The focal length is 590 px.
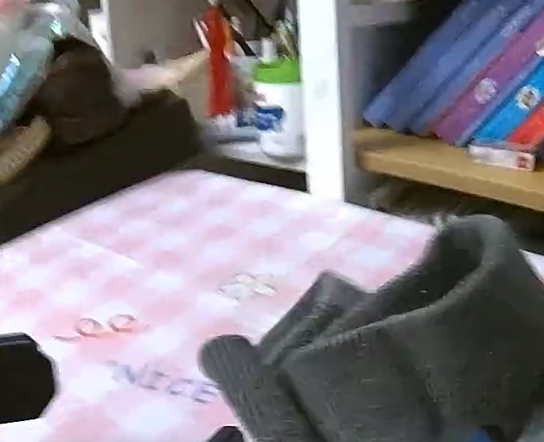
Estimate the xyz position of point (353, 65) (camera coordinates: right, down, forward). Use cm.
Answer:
(7.0, -14.2, 53.0)

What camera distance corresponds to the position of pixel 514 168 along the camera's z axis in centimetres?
46.2

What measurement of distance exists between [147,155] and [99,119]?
6.7 cm

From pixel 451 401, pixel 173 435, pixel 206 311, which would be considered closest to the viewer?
pixel 451 401

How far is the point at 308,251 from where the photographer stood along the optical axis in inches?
17.50

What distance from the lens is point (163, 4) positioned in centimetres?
83.7

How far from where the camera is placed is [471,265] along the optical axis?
16.4 cm

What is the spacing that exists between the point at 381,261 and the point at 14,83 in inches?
15.07

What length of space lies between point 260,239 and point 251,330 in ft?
0.418

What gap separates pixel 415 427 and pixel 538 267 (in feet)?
0.947

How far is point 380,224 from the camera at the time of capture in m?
0.472

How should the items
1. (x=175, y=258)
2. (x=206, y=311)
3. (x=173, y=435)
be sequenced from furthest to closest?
(x=175, y=258)
(x=206, y=311)
(x=173, y=435)

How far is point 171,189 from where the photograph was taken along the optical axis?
0.598 metres

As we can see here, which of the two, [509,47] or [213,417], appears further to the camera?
[509,47]

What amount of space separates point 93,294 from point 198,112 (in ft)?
1.223

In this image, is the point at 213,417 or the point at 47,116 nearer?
the point at 213,417

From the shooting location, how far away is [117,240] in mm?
494

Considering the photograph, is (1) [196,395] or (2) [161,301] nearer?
(1) [196,395]

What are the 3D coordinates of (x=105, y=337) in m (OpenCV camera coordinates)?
(-0.105, 0.070, 0.361)

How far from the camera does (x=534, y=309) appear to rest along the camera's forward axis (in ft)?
0.517

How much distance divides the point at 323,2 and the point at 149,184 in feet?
0.861

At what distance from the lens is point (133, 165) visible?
0.623 meters

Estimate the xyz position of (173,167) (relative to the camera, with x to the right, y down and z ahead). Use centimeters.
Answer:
(-11.0, -6.1, 66.5)
